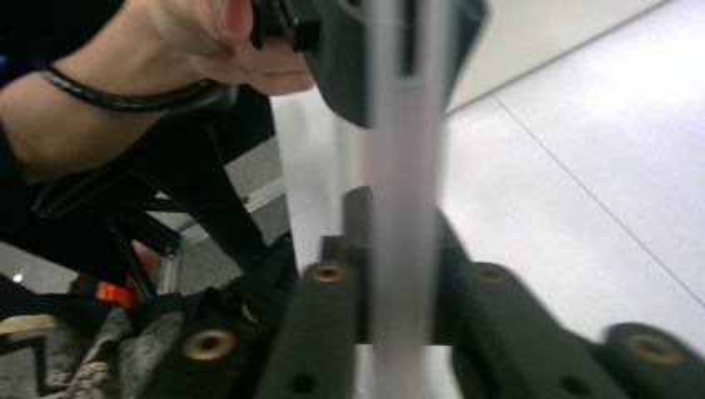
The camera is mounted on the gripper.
Prompt: Could you estimate how far the surface at x=660, y=37 is from the camera (centimetres)? Format: JSON
Response: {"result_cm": 26.1}

Prompt: Could you estimate how far the surface at x=694, y=251 is from the camera (centimetres)? Format: JSON
Response: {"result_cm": 18.0}

Prompt: Could you estimate how far the surface at x=235, y=72 is from the camera (centimetres)? Format: JSON
Response: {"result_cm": 20.0}

Prompt: Could you estimate how far the surface at x=105, y=83 is from the camera (centimetres)? Format: JSON
Response: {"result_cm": 26.7}

Prompt: Could you estimate how far the surface at x=346, y=140 is from the camera (centimetres)? Format: JSON
Response: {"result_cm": 34.9}

